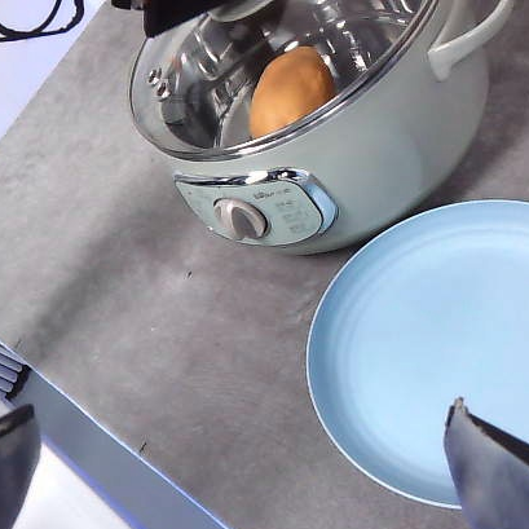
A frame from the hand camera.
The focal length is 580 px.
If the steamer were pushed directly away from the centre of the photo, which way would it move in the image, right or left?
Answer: right
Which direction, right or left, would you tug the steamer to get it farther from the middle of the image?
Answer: right
